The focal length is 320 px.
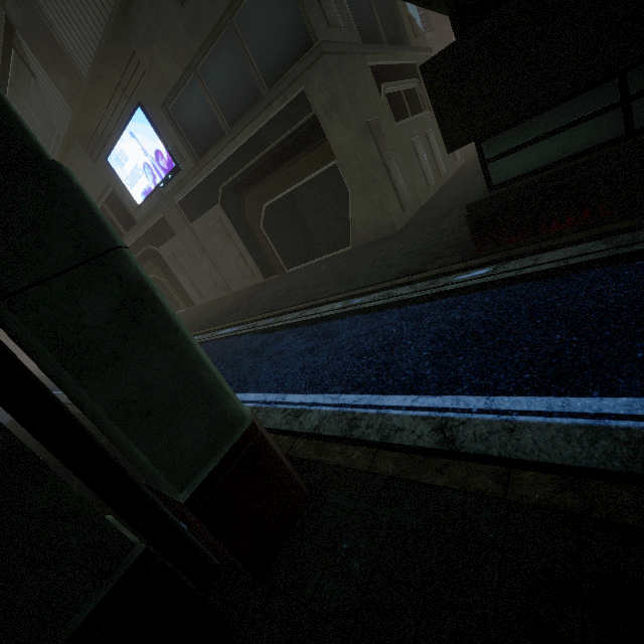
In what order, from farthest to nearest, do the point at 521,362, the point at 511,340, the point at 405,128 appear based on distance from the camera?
the point at 405,128 > the point at 511,340 > the point at 521,362

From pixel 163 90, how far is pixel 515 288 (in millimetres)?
16258

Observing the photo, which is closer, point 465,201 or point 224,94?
point 465,201

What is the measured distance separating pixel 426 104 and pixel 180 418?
1951cm

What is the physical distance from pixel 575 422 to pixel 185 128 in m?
17.5

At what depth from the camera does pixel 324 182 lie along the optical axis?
1246 cm

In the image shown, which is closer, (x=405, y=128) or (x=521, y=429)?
(x=521, y=429)

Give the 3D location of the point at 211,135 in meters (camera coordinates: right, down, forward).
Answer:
(-4.84, -8.20, 14.14)

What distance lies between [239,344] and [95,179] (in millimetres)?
18772

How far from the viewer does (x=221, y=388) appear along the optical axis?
9.16 feet

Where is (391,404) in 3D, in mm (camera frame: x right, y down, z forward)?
(863, 1012, 3975)

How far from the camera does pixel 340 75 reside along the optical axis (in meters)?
10.5

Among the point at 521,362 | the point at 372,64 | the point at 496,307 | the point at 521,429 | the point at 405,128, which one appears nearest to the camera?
the point at 521,429

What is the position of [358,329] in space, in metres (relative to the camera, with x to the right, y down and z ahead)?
(0.72, 0.15, 6.32)

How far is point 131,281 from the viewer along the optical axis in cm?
238

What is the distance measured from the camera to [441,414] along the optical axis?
346cm

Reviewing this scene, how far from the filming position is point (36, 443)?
1096 centimetres

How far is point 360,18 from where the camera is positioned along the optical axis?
1264 cm

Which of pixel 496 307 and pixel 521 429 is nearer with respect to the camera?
pixel 521 429

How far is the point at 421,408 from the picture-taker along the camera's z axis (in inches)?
145

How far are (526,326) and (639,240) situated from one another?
2.18 m

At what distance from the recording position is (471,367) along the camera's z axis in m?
3.85

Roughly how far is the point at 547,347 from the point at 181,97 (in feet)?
54.6
